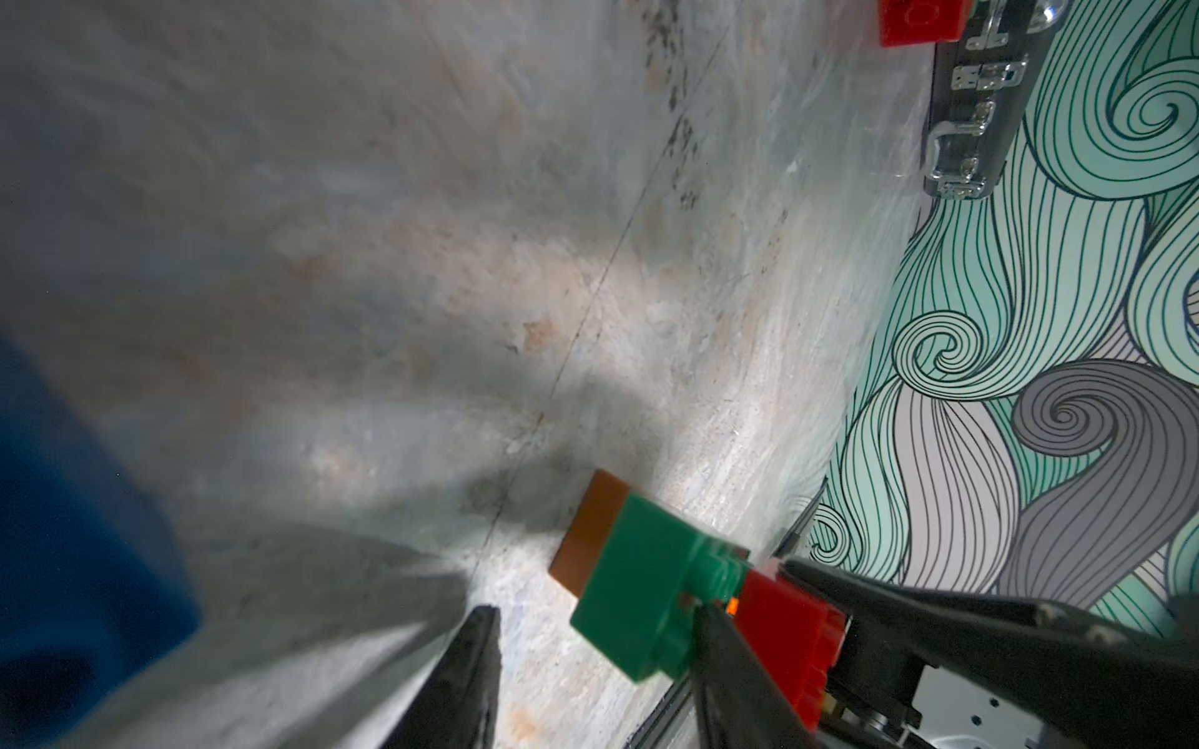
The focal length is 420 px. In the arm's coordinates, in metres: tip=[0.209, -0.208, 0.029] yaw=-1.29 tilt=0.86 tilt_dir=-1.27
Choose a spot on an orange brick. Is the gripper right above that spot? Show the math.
Orange brick: at (589, 525)
Where the gripper would land: (591, 620)
Offset right in the image ~ 0.019 m
Offset up in the image ~ 0.002 m
Image right, in the arm's axes = (cos(yaw), sin(yaw)) = (cos(-1.29), sin(-1.29)) = (0.277, -0.961)
Image up, in the arm's axes = (-sin(yaw), cos(yaw)) = (0.961, 0.277)
Move = offset right * image right + offset up * image up = 0.019 * (0.277, -0.961) + 0.002 * (0.961, 0.277) = (0.007, -0.018) m
Target = tip + move = (0.209, -0.208) + (0.007, -0.018) = (0.216, -0.226) m
Length of the move = sqrt(0.007**2 + (-0.018)**2) = 0.019 m
Lined up (within 0.02 m)? 0.019 < 0.02, so yes
